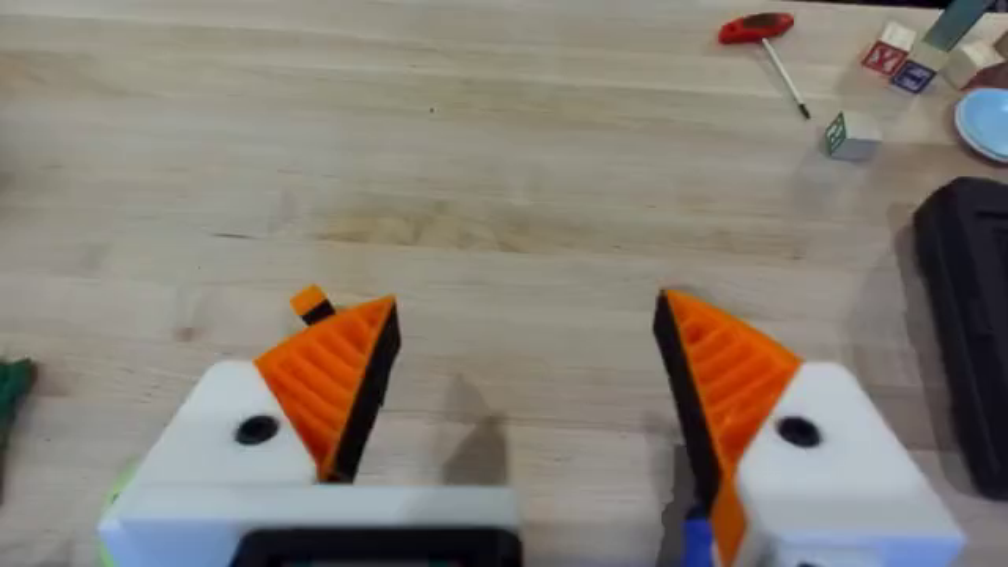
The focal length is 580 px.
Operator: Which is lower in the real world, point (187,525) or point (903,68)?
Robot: It's point (903,68).
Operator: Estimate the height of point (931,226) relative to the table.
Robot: It's 3.1 cm up.
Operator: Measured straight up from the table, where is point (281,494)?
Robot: Its height is 30.8 cm.
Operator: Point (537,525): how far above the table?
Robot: Its height is 0.0 cm.
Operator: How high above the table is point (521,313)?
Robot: Its height is 0.0 cm.
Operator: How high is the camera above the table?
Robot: It's 41.7 cm up.
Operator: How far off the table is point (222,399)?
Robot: Its height is 28.8 cm.
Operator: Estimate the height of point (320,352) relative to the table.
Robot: Its height is 27.2 cm.
